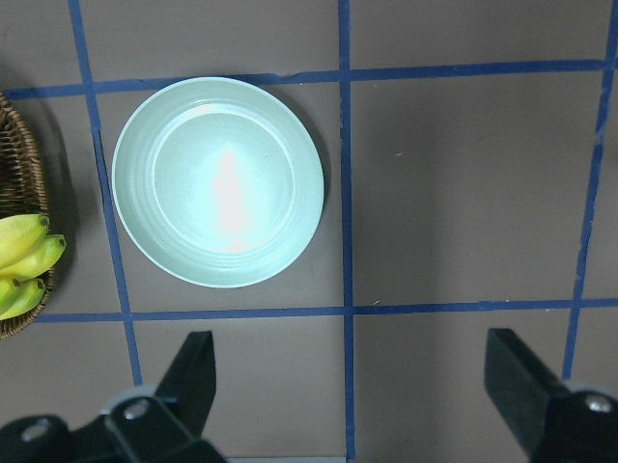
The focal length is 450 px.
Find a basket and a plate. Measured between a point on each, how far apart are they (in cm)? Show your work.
Basket: at (22, 185), depth ≈ 43.6 cm
Plate: at (217, 180), depth ≈ 43.6 cm
Gap across the image ≈ 18.9 cm
Depth gap = 43.6 - 43.6 = 0.0 cm
Straight-line distance = sqrt(gap across the image^2 + depth gap^2) = sqrt(18.9^2 + 0.0^2) = 18.9 cm
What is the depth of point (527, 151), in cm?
42.7
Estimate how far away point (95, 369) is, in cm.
50.6
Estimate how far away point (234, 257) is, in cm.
45.2
